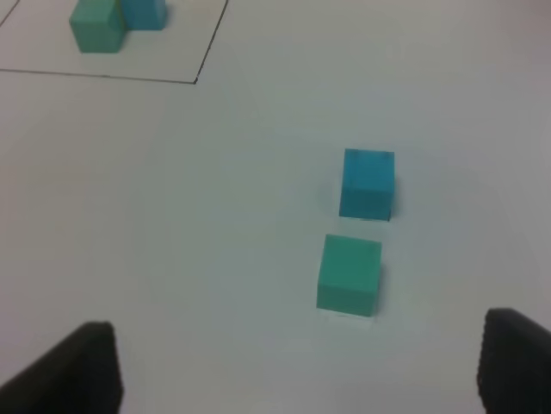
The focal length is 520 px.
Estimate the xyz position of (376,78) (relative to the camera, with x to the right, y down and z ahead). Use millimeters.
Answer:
(102, -134, 544)

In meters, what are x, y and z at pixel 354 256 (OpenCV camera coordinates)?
(0.054, 0.034, 0.367)

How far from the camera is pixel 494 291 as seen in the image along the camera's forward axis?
1.284ft

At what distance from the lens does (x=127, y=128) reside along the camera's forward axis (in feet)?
1.65

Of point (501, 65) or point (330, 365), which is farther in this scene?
point (501, 65)

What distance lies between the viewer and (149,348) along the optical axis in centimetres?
36.8

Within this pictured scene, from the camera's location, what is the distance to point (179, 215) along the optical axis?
0.44 meters

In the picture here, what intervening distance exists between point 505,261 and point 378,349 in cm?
12.7

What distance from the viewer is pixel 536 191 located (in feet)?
1.47

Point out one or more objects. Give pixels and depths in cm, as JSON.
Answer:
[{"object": "blue cube", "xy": [368, 183], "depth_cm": 40.4}]

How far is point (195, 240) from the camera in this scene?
423 millimetres

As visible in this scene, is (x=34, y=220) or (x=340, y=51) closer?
(x=34, y=220)

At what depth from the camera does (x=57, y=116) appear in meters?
0.51

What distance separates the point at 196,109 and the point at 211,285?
201 millimetres

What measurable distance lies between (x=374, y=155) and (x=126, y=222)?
0.687ft

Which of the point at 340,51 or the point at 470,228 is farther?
the point at 340,51

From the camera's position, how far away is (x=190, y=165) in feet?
1.55

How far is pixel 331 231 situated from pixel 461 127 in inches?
6.94
